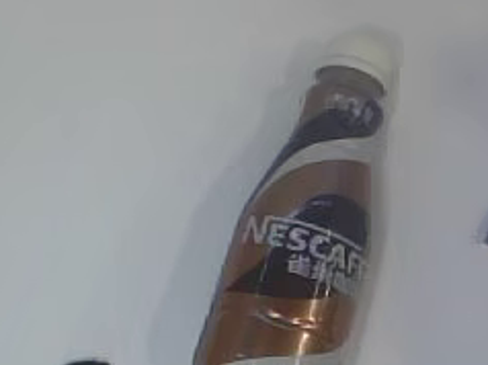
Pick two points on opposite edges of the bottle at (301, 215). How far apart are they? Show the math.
Physical size ~ 5.6 cm
Edges: (249, 199), (376, 240)
Size in the image = sqrt((376 - 249)**2 + (240 - 199)**2) = 133 px
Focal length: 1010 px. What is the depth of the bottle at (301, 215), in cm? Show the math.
Depth = focal length * physical size / size in the image = 1010 * 5.6 / 133 = 42.5 cm
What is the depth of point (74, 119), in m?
0.468
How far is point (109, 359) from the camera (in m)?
0.440
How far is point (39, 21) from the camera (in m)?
0.482
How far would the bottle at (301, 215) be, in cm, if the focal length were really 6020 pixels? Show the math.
Depth = focal length * physical size / size in the image = 6020 * 5.6 / 133 = 253.5 cm
